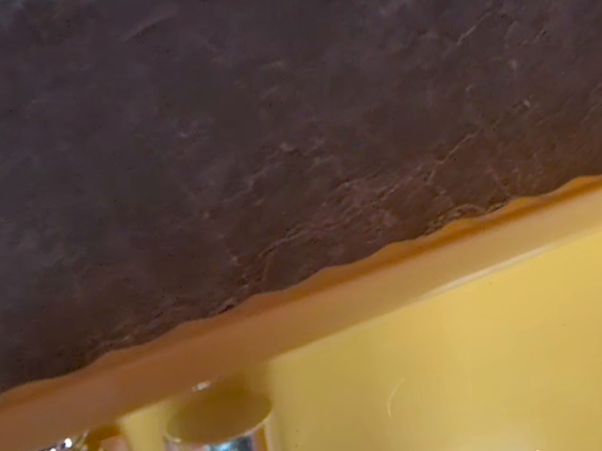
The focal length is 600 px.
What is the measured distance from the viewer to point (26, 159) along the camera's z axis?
0.464ft

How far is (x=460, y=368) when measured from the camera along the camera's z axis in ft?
0.475

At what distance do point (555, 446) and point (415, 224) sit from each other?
0.069 m

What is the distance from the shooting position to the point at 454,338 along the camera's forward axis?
0.471 ft

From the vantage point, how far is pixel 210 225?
14.4cm

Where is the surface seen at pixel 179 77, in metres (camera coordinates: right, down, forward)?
(-0.024, -0.029, 0.139)

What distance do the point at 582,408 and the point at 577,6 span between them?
9.8 centimetres

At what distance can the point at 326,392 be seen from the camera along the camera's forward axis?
14.5 cm

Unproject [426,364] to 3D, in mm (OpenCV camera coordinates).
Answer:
(32, 32, 144)

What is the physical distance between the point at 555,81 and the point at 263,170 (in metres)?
0.073

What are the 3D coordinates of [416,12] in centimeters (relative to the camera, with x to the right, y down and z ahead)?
(2.7, -4.6, 13.7)

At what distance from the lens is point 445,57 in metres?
0.139

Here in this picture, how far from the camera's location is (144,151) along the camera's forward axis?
0.141m

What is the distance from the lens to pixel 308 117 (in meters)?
0.140

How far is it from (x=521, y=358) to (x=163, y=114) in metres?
0.100

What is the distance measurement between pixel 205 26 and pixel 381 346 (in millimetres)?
77

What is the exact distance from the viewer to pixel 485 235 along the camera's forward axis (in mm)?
77

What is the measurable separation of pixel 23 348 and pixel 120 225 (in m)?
0.033
